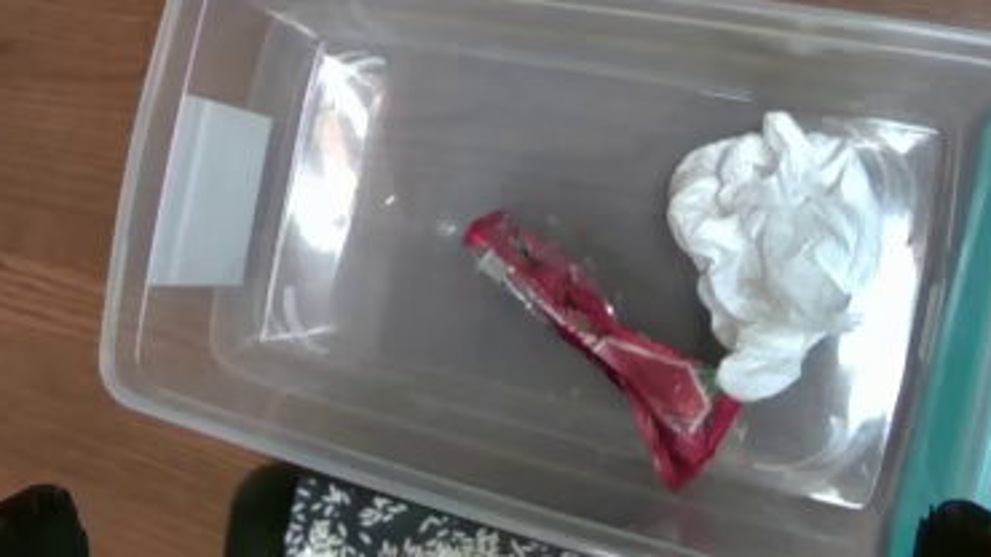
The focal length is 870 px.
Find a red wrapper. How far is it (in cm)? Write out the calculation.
Position in the image: (681, 411)
Opposite edges: (502, 211), (710, 453)
Apparent span = √((710 - 502)² + (453 - 211)²) = 319 px
Actual span ≈ 13.1 cm
Depth = focal length · actual span / apparent span = 870 · 13.1 / 319 = 35.7 cm
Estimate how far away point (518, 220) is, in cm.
40.4
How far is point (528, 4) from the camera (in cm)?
31.6
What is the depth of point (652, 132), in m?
0.387
